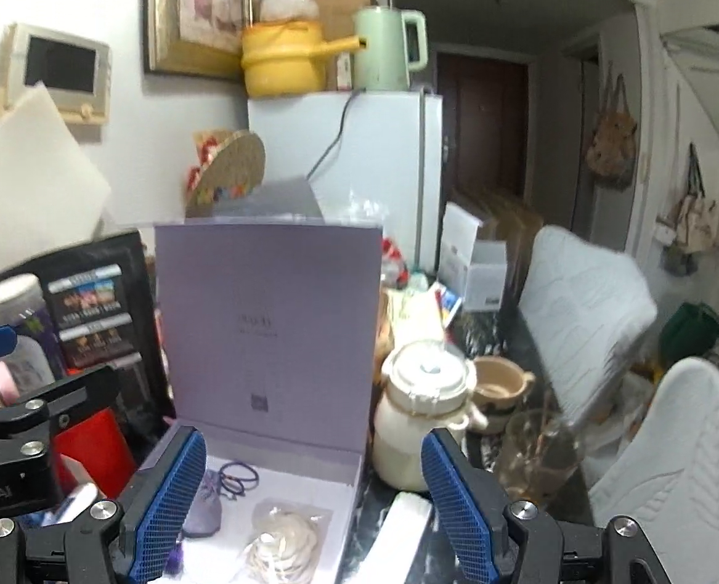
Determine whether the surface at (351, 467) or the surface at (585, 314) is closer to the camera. the surface at (351, 467)
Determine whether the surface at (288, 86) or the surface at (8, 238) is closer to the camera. the surface at (8, 238)
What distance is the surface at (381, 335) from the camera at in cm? 37.5cm
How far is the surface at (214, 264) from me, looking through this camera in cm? 33.1cm
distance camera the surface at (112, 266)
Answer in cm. 34.2cm
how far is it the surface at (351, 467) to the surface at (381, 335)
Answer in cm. 14.5cm
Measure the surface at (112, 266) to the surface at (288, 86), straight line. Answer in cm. 72.3cm
